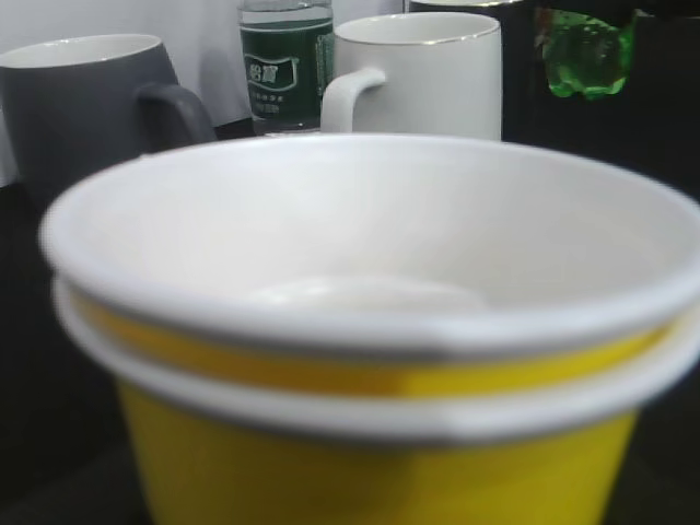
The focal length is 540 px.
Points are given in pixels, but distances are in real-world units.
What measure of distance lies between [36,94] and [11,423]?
149 mm

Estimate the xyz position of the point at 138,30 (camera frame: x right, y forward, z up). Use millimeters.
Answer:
(-130, 334, 132)

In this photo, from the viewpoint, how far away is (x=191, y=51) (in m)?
0.36

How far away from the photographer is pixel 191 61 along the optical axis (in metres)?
0.36

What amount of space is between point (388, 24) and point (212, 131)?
0.12 metres

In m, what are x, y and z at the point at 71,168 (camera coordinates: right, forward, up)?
(-0.129, 0.252, 0.035)

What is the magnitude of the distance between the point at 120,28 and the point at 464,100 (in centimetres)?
21.6

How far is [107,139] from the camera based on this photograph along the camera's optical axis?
0.25m

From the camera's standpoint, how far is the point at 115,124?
247mm

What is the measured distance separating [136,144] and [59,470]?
0.15 meters

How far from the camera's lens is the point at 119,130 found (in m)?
0.25

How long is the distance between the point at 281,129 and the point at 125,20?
11.3 centimetres

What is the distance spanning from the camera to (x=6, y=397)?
0.554ft

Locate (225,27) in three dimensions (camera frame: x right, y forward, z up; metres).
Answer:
(-0.085, 0.369, 0.148)

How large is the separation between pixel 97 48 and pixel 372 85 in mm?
161

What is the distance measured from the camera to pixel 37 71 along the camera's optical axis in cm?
23.8

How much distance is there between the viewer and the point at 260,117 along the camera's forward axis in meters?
0.34

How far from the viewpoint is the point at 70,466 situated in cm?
14.8
